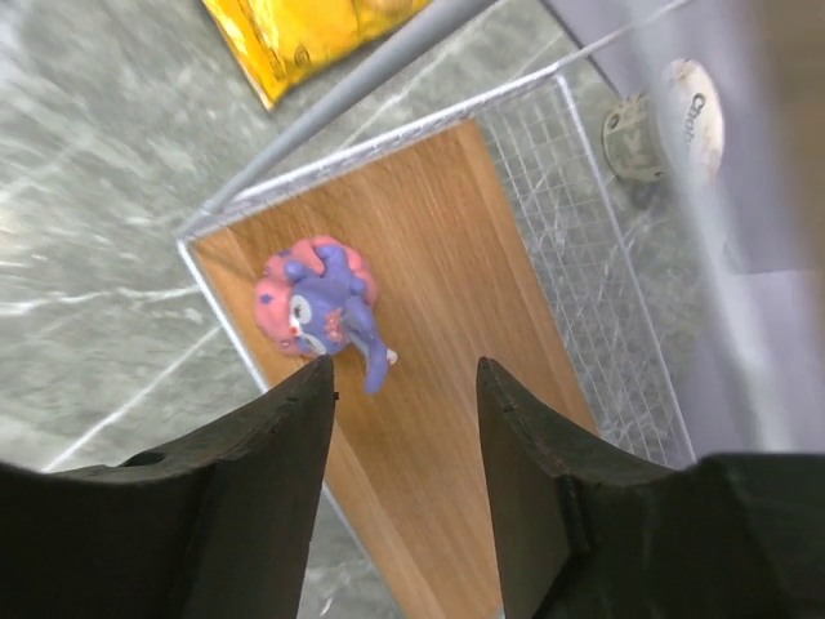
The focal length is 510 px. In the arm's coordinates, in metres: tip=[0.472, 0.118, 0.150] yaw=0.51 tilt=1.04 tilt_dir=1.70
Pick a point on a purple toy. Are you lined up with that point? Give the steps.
Purple toy: at (330, 312)
Where the gripper would land if lowered straight down: (283, 354)
Gap right in the image: about 0.003 m
Gap up in the image: about 0.019 m
Image right, in the arm's axes = (cos(yaw), sin(yaw)) = (cos(0.51), sin(0.51)) = (0.873, 0.488)
Image up, in the arm's axes = (-sin(yaw), cos(yaw)) = (-0.488, 0.873)
Move = gap right * image right + gap up * image up = 0.003 * (0.873, 0.488) + 0.019 * (-0.488, 0.873) = (-0.007, 0.018) m
Goal = tip + move = (0.472, 0.118) + (-0.007, 0.018) = (0.465, 0.136) m
Distance to move = sqrt((-0.007)^2 + 0.018^2) = 0.019 m
Lined up (within 0.02 m)? 0.019 < 0.02, so yes
